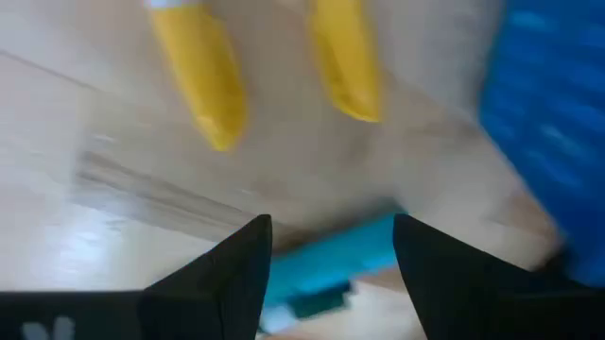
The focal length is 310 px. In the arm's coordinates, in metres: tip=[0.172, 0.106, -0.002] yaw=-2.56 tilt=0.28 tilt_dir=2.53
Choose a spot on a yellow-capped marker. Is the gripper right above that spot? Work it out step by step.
Yellow-capped marker: pixel (190, 32)
Going straight down, the gripper lands at: (325, 192)
Offset right in the picture ≈ -0.038 m
Offset up in the picture ≈ 0.062 m
Picture right, in the arm's axes = (cos(yaw), sin(yaw)) = (cos(-2.56), sin(-2.56)) = (-0.836, -0.549)
Picture up, in the arm's axes = (-sin(yaw), cos(yaw)) = (0.549, -0.836)
Move = offset right × picture right + offset up × picture up = -0.038 × (-0.836, -0.549) + 0.062 × (0.549, -0.836) = (0.066, -0.031) m
New position = tip + move = (0.172, 0.106) + (0.066, -0.031) = (0.238, 0.075) m
Length of the move = √(0.066² + (-0.031)²) = 0.073 m
Lined up (within 0.02 m)? 0.073 ≥ 0.02, so no
